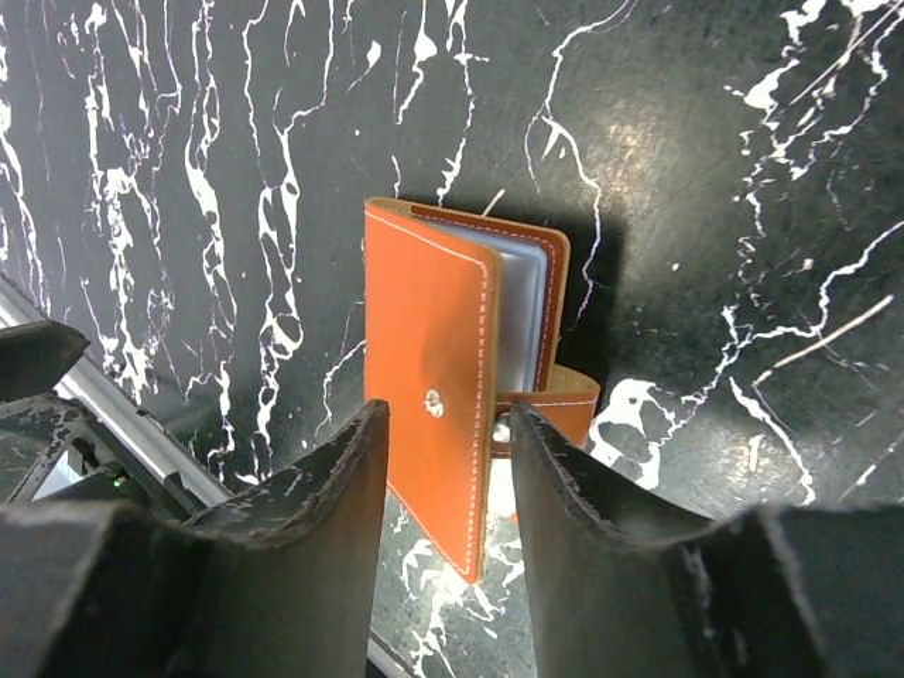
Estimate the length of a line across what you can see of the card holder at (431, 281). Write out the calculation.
Real size ≈ 10.5 cm
Opposite edges: (482, 216), (482, 567)
Size in pixels = 567 - 216 = 351 px
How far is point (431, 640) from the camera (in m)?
0.258
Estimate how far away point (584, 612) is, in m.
0.065
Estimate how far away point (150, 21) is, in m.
0.243
